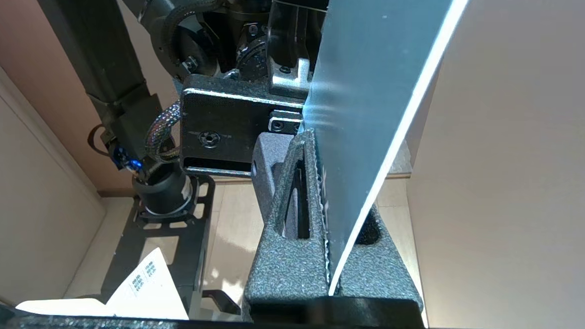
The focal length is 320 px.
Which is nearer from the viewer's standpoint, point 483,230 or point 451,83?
point 483,230

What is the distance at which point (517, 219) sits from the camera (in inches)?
18.45

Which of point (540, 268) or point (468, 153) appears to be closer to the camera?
point (540, 268)

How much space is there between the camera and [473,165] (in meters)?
0.618

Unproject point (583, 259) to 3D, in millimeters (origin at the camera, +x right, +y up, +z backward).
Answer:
(309, -100, -347)

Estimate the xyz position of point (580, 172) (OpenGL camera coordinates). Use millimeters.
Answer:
(311, -9, -351)

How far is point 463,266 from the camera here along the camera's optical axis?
26.11 inches

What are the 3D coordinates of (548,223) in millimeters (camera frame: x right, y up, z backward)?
(315, -73, -400)

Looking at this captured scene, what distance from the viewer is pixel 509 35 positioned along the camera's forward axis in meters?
0.492

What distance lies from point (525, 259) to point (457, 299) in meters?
0.292

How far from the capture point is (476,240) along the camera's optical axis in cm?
60.1

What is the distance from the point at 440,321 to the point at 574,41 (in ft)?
2.247

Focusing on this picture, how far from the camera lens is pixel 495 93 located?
0.532 meters

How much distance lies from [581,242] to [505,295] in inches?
7.55

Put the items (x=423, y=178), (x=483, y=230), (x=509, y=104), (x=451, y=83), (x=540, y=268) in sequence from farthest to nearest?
(x=423, y=178), (x=451, y=83), (x=483, y=230), (x=509, y=104), (x=540, y=268)

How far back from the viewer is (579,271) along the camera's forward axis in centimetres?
35.3

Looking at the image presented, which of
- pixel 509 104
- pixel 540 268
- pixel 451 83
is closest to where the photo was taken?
pixel 540 268

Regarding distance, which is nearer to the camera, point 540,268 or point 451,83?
point 540,268

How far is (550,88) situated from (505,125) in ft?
0.371

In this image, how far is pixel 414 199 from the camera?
1074 mm

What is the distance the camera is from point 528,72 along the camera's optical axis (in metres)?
0.442

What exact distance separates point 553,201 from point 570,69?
0.154 meters

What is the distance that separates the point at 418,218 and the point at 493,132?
0.535m
